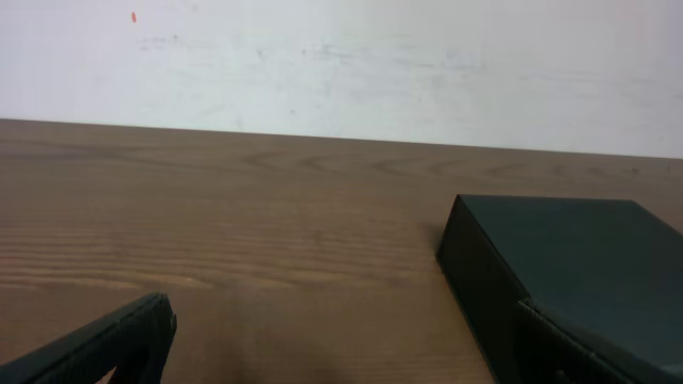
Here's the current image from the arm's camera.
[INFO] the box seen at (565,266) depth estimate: 0.257 m.
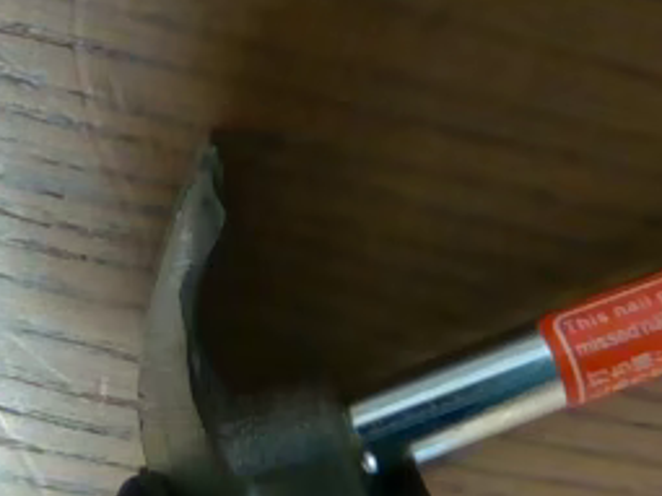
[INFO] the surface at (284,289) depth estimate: 0.092 m.
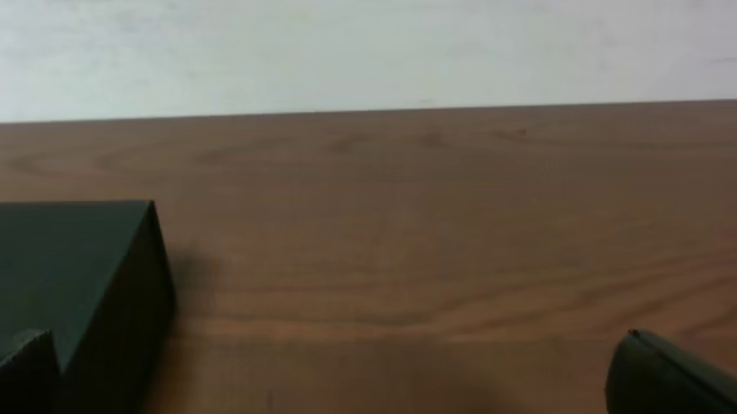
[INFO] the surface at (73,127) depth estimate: 0.575 m.
